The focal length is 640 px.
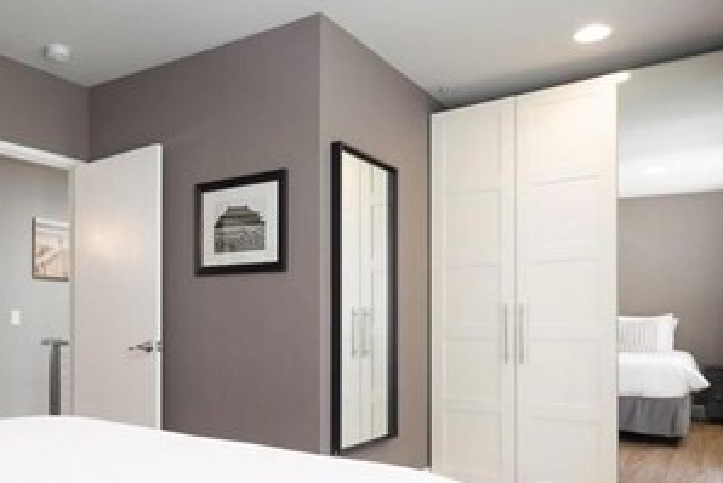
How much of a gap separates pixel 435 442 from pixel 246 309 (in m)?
1.69

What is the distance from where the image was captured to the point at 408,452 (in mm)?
3884

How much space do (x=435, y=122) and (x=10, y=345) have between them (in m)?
3.56

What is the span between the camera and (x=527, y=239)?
159 inches

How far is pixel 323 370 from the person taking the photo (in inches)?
119

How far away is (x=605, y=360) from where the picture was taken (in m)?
3.77

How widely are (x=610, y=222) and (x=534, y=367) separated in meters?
0.88

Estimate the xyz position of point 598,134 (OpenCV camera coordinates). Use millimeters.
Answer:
(1204, -532, 3958)

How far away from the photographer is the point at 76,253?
364cm

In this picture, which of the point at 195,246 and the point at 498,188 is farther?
the point at 498,188

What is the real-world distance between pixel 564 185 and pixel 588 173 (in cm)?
13

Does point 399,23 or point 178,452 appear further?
point 399,23

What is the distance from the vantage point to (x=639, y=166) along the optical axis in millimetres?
3867

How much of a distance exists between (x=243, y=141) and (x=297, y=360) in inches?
45.2

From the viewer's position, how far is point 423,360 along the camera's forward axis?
415cm

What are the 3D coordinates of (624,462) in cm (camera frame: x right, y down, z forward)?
(136, 121, 370)

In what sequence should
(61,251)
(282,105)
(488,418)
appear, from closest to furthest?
(282,105), (488,418), (61,251)

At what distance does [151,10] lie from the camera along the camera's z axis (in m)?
3.02

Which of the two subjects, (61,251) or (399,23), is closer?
(399,23)

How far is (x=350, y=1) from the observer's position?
10.3 feet

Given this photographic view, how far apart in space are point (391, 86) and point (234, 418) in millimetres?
2080

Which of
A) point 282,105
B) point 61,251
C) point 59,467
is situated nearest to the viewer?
point 59,467

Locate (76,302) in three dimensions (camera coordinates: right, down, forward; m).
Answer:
(-1.74, 0.36, 3.63)
